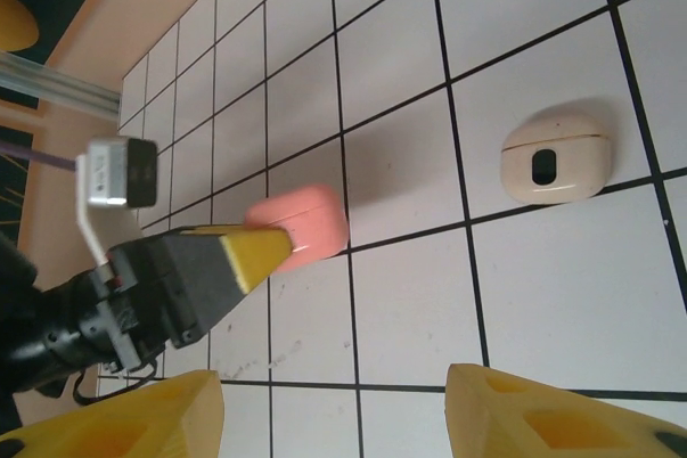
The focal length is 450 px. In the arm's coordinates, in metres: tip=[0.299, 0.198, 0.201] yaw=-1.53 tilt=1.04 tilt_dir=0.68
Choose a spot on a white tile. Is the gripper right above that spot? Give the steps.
White tile: pixel (581, 300)
Going straight down, the gripper lands at: (603, 371)
Error right in the picture ~ -0.004 m
Error up in the picture ~ 0.036 m
Picture right, in the arm's axes = (cos(yaw), sin(yaw)) = (cos(-1.53), sin(-1.53)) = (0.041, -0.999)
Picture up, in the arm's axes = (-sin(yaw), cos(yaw)) = (0.999, 0.041)
Move = error right * picture right + error up * picture up = -0.004 * (0.041, -0.999) + 0.036 * (0.999, 0.041) = (0.036, 0.005) m
Target = tip + move = (0.299, 0.198) + (0.036, 0.005) = (0.335, 0.203) m
Length of the move = sqrt(0.036**2 + 0.005**2) = 0.036 m
Lined up (within 0.02 m)? 0.036 >= 0.02, so no
